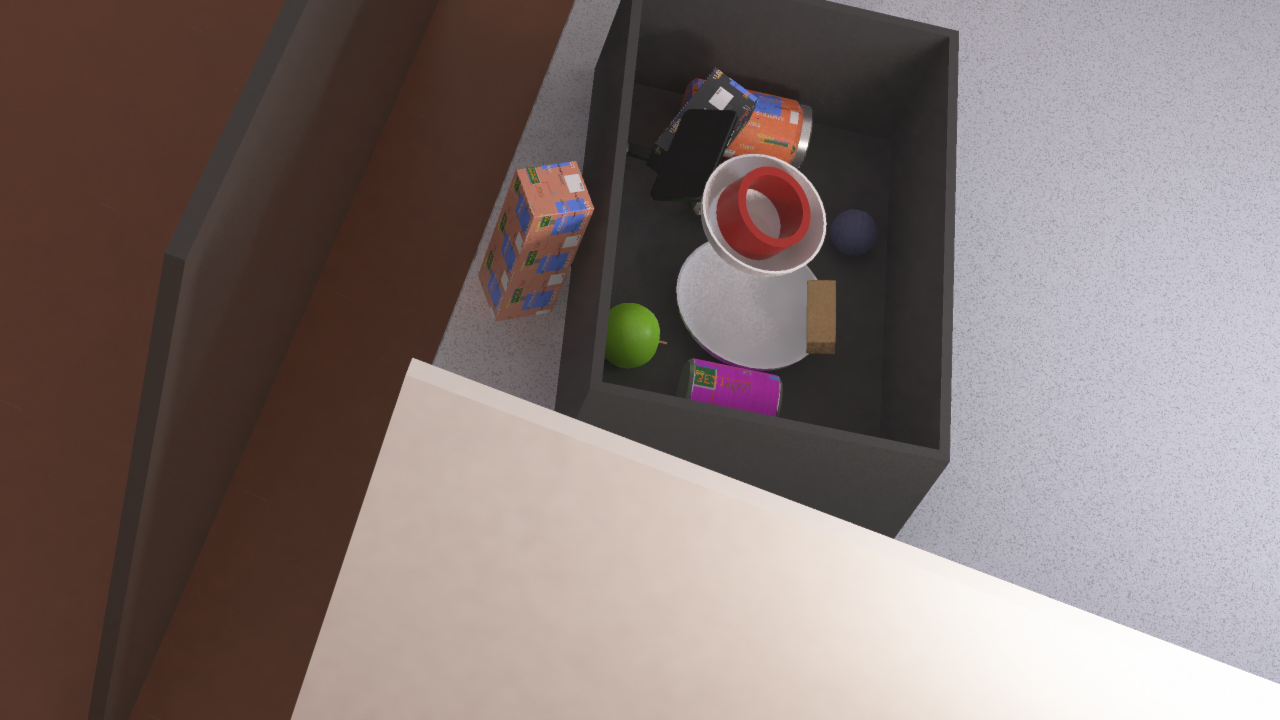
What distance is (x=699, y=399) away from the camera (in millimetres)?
2927

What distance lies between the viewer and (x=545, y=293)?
297.3 centimetres

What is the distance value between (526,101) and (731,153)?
4.031 feet

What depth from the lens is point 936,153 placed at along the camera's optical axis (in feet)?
9.98

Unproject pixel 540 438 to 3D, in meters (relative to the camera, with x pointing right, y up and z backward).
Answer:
(-0.094, -0.074, -2.428)

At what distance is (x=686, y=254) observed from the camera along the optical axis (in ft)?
10.19

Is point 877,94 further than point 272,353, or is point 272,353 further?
point 272,353

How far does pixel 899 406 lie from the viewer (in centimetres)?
298.0

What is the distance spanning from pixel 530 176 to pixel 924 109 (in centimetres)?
56.5

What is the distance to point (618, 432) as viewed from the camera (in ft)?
9.14

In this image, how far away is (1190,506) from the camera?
10.174 ft

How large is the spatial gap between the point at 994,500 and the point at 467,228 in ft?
4.53

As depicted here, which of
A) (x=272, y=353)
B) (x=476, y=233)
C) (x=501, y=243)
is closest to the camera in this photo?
(x=501, y=243)

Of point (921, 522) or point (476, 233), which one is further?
point (476, 233)

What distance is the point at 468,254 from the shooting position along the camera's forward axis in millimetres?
4143

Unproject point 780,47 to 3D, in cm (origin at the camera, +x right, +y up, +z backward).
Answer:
(17.1, 38.0, -313.6)

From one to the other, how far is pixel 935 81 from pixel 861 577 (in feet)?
2.80
